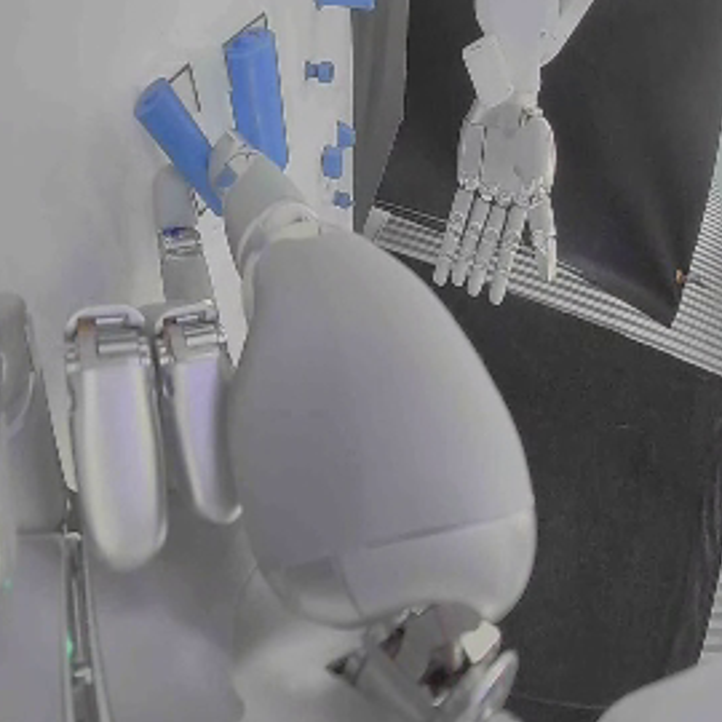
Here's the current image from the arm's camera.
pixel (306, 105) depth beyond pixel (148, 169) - 122 mm.
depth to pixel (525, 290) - 1053 mm.
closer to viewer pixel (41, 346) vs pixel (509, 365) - Pixel (41, 346).
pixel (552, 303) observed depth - 1029 mm.
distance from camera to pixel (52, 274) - 92 mm.
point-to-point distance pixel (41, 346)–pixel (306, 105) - 227 mm.
